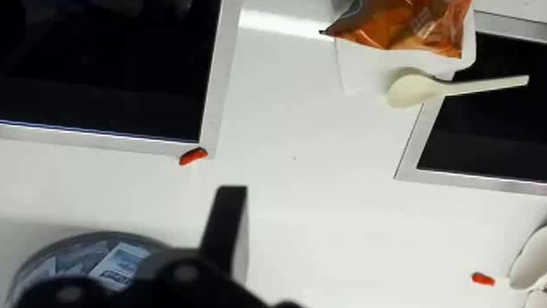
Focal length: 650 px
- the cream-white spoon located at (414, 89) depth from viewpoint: 58.1 centimeters.
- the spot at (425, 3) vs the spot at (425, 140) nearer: The spot at (425, 3).
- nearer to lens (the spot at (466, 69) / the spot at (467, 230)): The spot at (466, 69).
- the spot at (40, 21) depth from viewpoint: 51.8 centimeters.
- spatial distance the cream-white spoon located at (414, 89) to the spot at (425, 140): 6.1 centimeters.
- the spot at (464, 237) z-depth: 69.8 centimeters.
